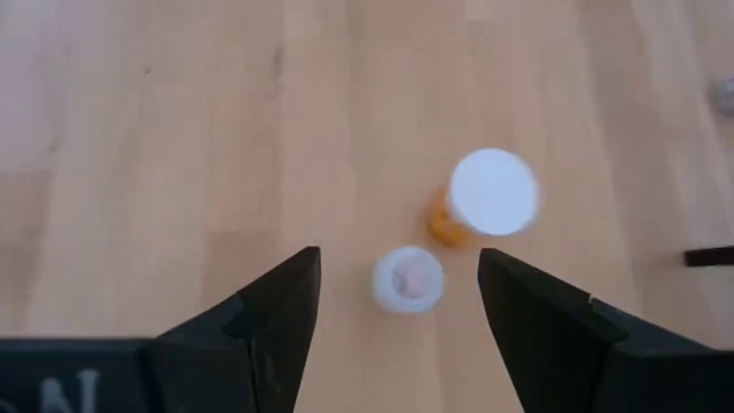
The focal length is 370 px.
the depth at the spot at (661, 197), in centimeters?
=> ~26.7 cm.
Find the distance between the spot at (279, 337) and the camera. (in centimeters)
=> ~7.0 cm.
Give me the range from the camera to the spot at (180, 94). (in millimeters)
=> ~255 mm.
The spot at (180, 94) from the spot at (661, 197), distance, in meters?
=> ~0.351 m.
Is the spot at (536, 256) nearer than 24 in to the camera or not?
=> Yes.
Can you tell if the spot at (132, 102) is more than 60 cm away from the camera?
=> No.
